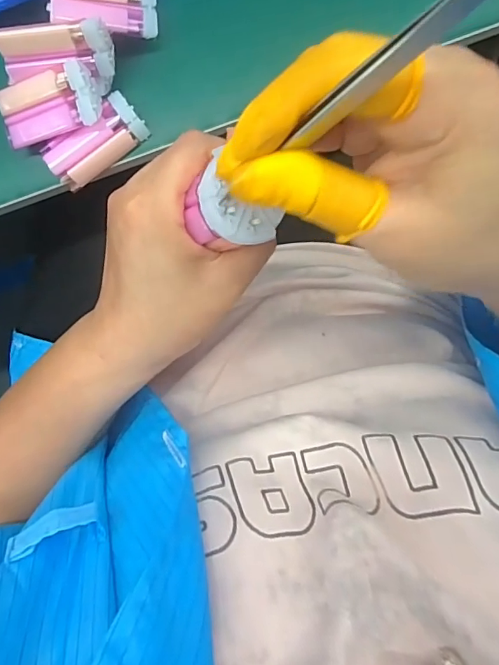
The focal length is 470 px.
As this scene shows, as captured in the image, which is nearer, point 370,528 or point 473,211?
point 473,211

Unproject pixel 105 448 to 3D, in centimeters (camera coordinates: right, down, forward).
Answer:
(-7.7, 5.6, 25.5)

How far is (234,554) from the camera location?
20.3 cm

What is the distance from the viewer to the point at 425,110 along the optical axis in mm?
129

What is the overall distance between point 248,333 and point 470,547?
0.154 m

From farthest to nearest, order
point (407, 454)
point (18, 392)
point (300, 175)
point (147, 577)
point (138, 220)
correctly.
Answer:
point (18, 392) > point (407, 454) > point (138, 220) > point (147, 577) > point (300, 175)

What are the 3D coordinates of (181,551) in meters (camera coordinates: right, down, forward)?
(-0.026, 0.074, 0.186)

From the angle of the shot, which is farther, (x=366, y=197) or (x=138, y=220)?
(x=138, y=220)

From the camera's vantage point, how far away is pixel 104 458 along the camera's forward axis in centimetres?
25.1

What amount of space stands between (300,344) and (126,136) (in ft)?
0.570

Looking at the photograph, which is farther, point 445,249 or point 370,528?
point 370,528

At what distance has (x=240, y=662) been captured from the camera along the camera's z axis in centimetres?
18.4

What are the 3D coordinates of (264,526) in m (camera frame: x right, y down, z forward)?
(0.003, 0.073, 0.212)

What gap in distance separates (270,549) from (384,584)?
0.041 metres

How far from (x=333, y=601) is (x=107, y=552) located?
0.086 meters

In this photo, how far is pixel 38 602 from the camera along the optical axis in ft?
0.620

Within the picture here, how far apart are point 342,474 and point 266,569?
5.4 cm

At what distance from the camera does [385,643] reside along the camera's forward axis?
19.9cm

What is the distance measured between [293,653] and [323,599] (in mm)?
19

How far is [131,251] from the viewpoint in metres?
0.199

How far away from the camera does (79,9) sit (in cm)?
24.5

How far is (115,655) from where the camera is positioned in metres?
0.155

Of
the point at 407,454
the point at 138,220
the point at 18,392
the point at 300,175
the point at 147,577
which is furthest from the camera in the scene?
the point at 18,392
